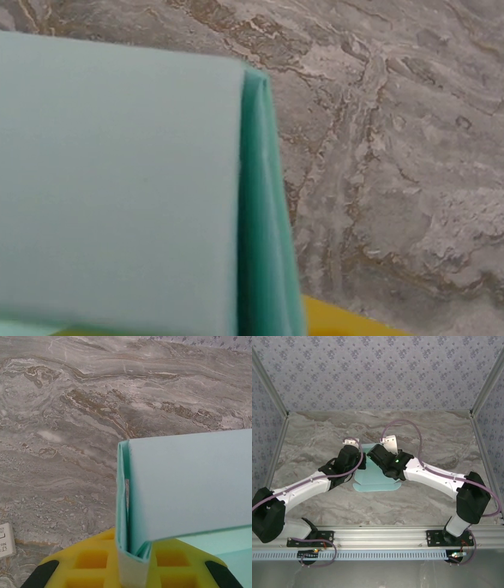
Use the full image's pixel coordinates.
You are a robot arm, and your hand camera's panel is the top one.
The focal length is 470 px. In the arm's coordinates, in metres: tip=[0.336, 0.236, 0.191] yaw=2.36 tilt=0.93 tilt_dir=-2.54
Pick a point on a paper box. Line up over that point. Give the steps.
Paper box: pixel (21, 187)
Spot straight below the gripper: (219, 305)
Offset right in the picture ≈ -0.035 m
Offset up in the picture ≈ 0.010 m
Picture right, in the arm's axes = (cos(yaw), sin(yaw)) = (cos(2.36), sin(2.36)) = (-0.710, 0.704)
Picture up, in the arm's axes = (-sin(yaw), cos(yaw)) = (-0.704, -0.710)
Move = offset right × picture right + offset up × picture up = -0.035 × (-0.710, 0.704) + 0.010 × (-0.704, -0.710) = (0.018, -0.032) m
Target = tip + move = (0.336, 0.236) + (0.018, -0.032) = (0.354, 0.204) m
Distance to move = √(0.018² + (-0.032)²) = 0.037 m
Lined up before the move (within 0.02 m)? 0.037 ≥ 0.02, so no
